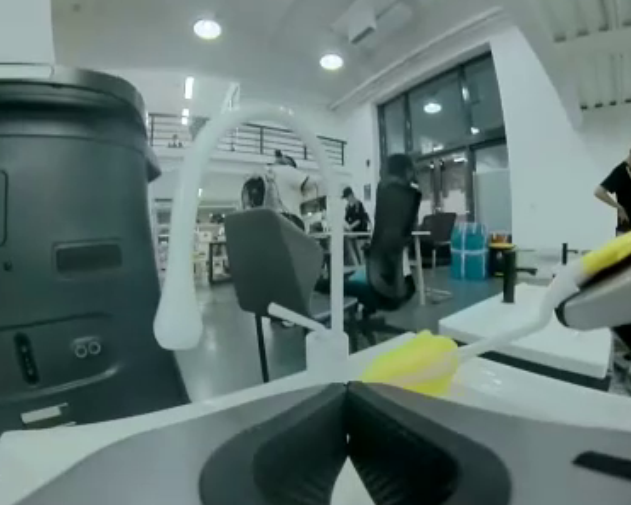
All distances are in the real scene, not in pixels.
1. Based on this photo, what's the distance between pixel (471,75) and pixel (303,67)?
The distance is about 380 centimetres.
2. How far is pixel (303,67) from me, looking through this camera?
The camera is 540 centimetres from pixel (303,67).
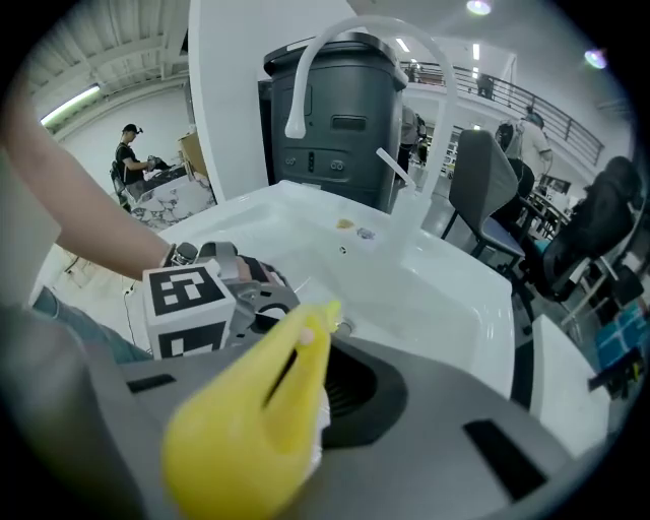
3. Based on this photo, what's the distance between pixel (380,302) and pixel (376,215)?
The distance is about 20 centimetres.
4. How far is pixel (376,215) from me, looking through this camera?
The camera is 34 centimetres from pixel (376,215).
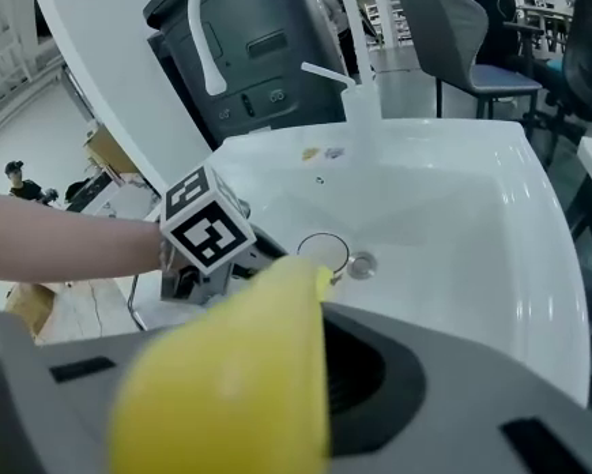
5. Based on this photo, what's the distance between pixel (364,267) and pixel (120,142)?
The distance is about 89 centimetres.
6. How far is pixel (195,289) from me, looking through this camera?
The camera is 23 centimetres from pixel (195,289).
